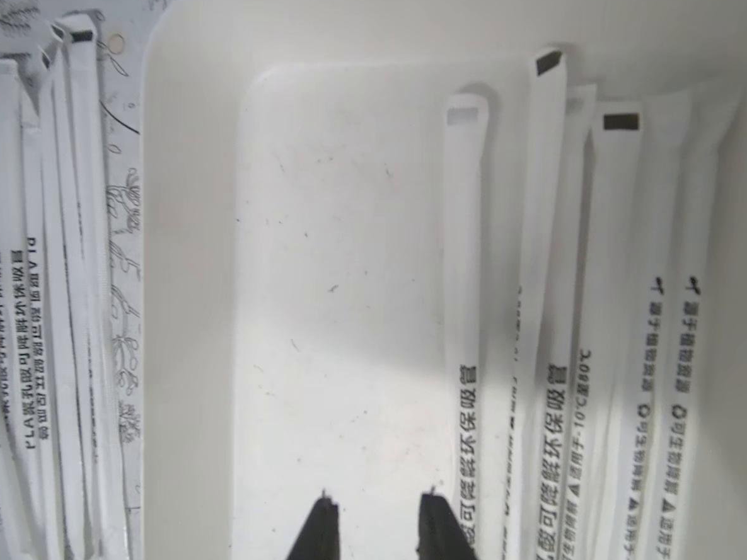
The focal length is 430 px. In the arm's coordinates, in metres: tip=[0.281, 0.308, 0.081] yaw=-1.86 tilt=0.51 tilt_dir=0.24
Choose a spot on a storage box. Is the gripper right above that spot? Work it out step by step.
Storage box: at (336, 261)
Spot straight below the gripper: (426, 422)
Offset right in the image ≈ -0.035 m
Offset up in the image ≈ 0.055 m
Image right, in the arm's axes = (cos(yaw), sin(yaw)) = (cos(-1.86), sin(-1.86)) = (-0.285, -0.958)
Image up, in the arm's axes = (-sin(yaw), cos(yaw)) = (0.958, -0.285)
Move = offset right * image right + offset up * image up = -0.035 * (-0.285, -0.958) + 0.055 * (0.958, -0.285) = (0.063, 0.018) m
Goal = tip + move = (0.281, 0.308) + (0.063, 0.018) = (0.344, 0.326) m
Distance to move = sqrt(0.063^2 + 0.018^2) = 0.066 m
Lined up (within 0.02 m)? 0.066 >= 0.02, so no
